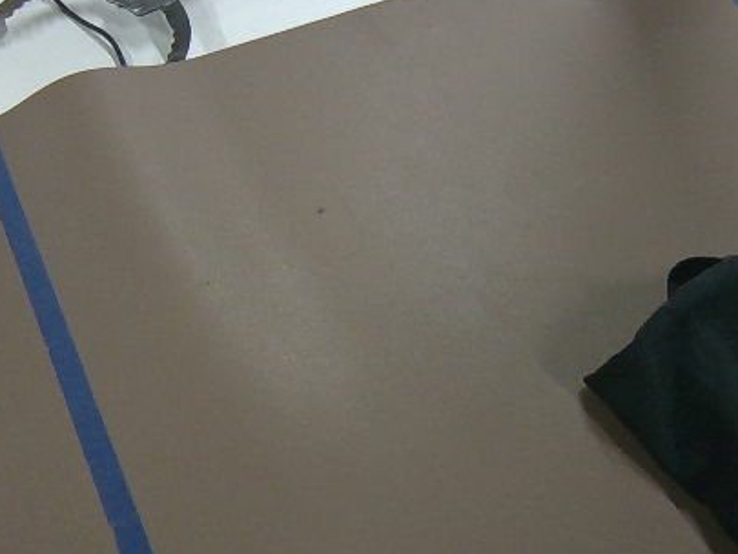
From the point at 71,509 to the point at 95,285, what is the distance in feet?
0.31

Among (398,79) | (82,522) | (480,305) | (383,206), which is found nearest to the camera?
(82,522)

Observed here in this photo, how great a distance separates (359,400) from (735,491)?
144 millimetres

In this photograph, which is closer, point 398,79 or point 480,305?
point 480,305

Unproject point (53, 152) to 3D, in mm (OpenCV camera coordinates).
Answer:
(-143, -57, 394)

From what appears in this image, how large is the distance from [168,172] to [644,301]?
0.717ft

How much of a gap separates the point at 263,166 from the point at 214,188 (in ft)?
0.08

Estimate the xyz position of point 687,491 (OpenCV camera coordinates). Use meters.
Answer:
(0.119, 0.080, 0.310)

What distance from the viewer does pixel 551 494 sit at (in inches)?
12.13

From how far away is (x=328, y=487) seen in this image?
30.8cm

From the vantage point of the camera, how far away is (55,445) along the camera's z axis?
316mm

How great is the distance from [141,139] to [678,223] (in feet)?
0.82

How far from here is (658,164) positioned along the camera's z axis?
39.9 centimetres

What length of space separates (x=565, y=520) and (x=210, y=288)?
0.17 m

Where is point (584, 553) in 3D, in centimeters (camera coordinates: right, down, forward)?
(7.6, 9.8, 29.6)

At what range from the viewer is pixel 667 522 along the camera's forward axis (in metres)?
0.30

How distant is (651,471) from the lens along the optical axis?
12.40 inches

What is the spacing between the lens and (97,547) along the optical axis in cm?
29.5

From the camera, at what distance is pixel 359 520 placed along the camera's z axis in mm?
301

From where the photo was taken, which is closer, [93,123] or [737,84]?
[93,123]

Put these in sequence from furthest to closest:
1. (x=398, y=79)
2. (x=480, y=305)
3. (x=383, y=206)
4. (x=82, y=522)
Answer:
(x=398, y=79) > (x=383, y=206) > (x=480, y=305) > (x=82, y=522)

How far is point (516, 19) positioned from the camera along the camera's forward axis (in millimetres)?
455
